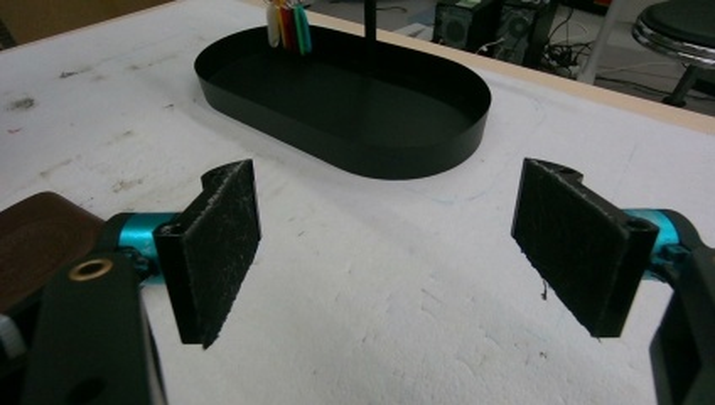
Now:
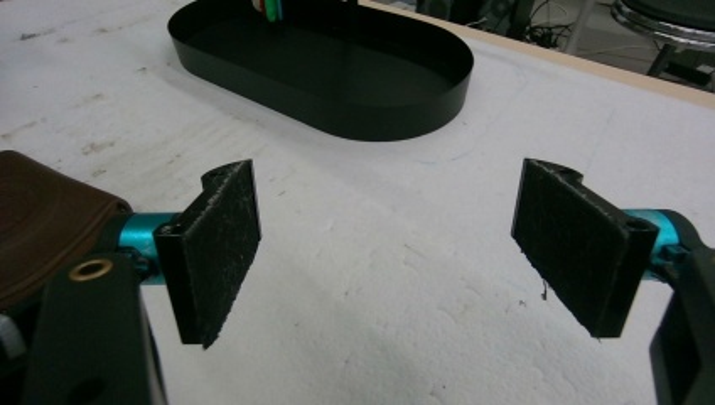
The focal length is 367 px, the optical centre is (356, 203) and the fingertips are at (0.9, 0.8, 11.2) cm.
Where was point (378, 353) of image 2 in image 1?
out of view
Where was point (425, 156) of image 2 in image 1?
[443, 195]
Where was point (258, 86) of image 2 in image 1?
[279, 125]
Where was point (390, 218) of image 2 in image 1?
[407, 260]
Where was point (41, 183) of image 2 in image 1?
[74, 224]
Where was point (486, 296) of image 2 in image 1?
[505, 346]
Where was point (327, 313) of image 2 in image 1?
[345, 360]
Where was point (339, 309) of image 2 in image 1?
[356, 357]
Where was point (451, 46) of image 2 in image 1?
[469, 82]
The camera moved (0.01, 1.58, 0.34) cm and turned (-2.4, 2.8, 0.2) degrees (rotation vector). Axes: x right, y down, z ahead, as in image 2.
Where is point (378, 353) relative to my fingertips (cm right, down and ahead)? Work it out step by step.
In image 1: out of view, so can't triangulate
Depth ≈ 16.1 cm
Right of the camera = (x − centre x) × depth ÷ focal length = (378 − 356) × 16.1 ÷ 367 = 1.0 cm
Down from the camera = (y − centre y) × depth ÷ focal length = (353 − 203) × 16.1 ÷ 367 = 6.6 cm
Offset = (right, down, depth) − fingertips = (1.0, 6.6, 16.1) − (0.9, 0.8, 11.2) = (0.1, 5.8, 4.9) cm
Would the fingertips close on that exact spot? no
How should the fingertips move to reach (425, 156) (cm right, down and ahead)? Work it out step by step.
In image 1: (443, 195)
Lens distortion: small
Without the rotation = (443, 195) rotated by (2.4, -2.8, -0.2) degrees = (424, 179)
Disparity in y = 179 − 156 = 23 px
Pixels from centre = 179 − 203 = -24 px
Depth = (focal length × move down − pixels from centre × move ahead) ÷ disparity = (367 × 1.58 − (-24) × 0.34) ÷ 23 = (579.86 − (-8.16)) ÷ 23 = 588.02 ÷ 23 = 25.6 cm
Right of the camera = (x − centre x) × depth ÷ focal length = (425 − 356) × 25.6 ÷ 367 = 4.8 cm
Down from the camera = (y − centre y) × depth ÷ focal length = (156 − 203) × 25.6 ÷ 367 = -3.3 cm
Offset = (right, down, depth) − fingertips = (4.8, -3.3, 25.6) − (0.9, 0.8, 11.2) = (3.9, -4.1, 14.4) cm
Would the fingertips close on that exact spot? no
